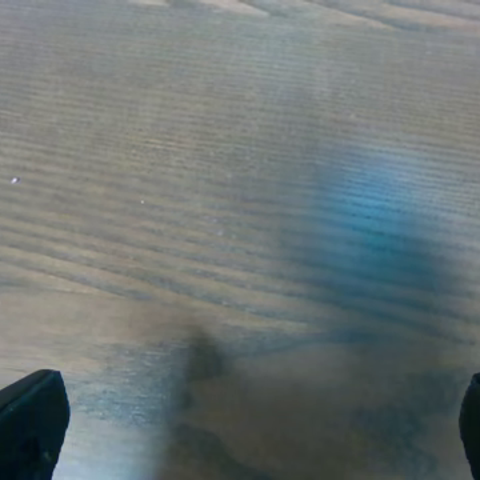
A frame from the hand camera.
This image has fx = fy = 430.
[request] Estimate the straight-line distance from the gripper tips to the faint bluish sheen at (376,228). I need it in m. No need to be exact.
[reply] 0.12 m
